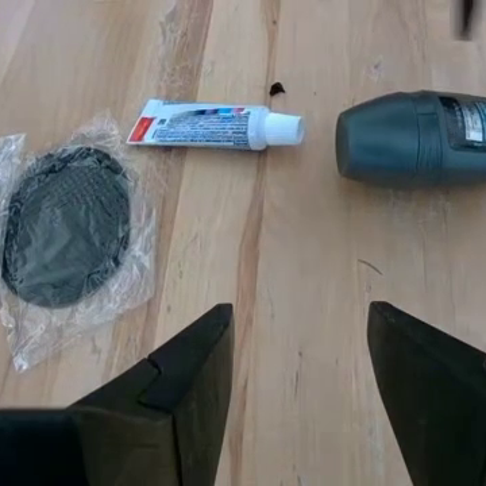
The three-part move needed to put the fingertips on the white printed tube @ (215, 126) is 3.6 cm to the left, 3.3 cm up and 15.3 cm forward.
